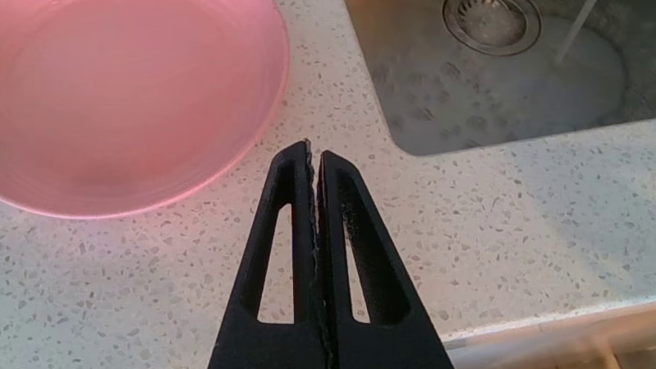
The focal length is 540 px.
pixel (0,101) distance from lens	30.3 centimetres
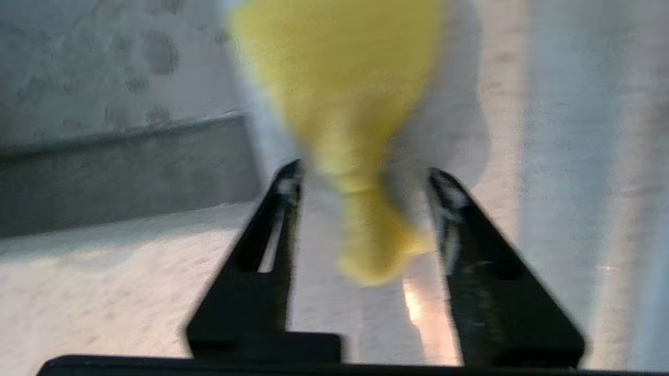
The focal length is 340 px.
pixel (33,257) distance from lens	14.3 centimetres
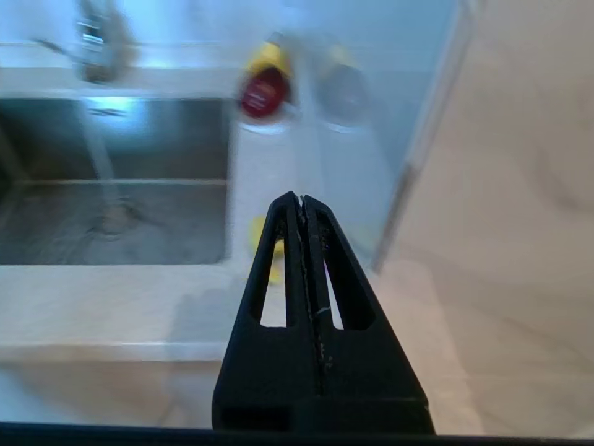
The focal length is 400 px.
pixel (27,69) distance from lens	76.3 centimetres
